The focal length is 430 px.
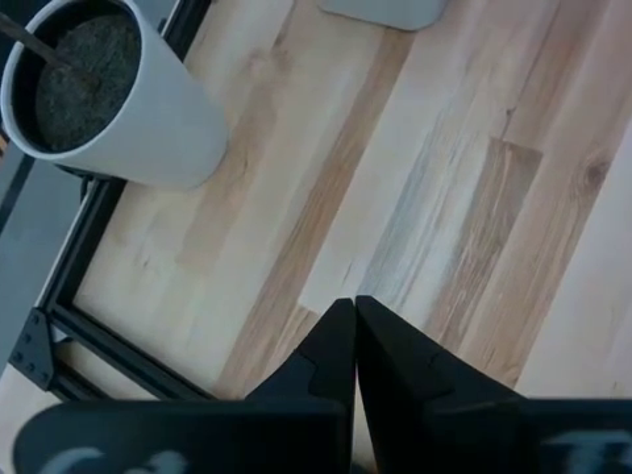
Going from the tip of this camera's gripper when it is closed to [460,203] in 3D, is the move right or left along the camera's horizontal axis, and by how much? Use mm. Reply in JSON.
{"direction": "right", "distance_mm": 102}

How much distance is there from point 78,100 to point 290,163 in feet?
0.567

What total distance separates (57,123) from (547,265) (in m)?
0.376

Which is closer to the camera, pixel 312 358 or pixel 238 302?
pixel 312 358

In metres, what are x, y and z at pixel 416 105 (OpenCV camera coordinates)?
(0.084, -0.109, 0.356)

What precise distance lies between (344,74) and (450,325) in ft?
0.768

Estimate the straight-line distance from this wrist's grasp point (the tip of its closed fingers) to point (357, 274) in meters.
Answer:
0.239

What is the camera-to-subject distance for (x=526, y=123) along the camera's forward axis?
1.070 ft

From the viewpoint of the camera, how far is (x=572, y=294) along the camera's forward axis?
0.970 feet

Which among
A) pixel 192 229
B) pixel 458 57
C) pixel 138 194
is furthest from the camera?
pixel 138 194

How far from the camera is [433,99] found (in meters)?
0.353

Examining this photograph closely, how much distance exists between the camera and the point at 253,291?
1.225 feet

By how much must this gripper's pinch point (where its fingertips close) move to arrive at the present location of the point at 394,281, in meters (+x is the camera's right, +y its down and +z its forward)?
(0.052, 0.015, 0.227)

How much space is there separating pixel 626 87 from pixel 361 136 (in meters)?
0.196

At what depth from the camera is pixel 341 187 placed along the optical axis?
0.364 metres

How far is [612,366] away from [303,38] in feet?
1.197

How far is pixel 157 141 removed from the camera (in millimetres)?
319

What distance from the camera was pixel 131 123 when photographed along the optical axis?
11.32 inches

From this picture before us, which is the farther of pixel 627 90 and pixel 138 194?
pixel 138 194

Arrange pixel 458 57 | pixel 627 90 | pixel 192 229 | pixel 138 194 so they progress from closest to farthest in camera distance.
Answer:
pixel 627 90 < pixel 458 57 < pixel 192 229 < pixel 138 194

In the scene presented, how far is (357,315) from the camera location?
9.3 centimetres

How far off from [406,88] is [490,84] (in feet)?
0.218

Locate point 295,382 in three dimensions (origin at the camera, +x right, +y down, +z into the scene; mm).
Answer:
(-3, 21, 63)

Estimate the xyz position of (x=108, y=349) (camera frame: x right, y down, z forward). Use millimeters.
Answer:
(-192, 104, 390)

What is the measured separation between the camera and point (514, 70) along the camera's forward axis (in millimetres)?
336

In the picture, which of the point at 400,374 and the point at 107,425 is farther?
the point at 400,374

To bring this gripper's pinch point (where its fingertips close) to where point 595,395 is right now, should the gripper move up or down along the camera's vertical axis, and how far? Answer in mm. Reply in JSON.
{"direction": "down", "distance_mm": 85}
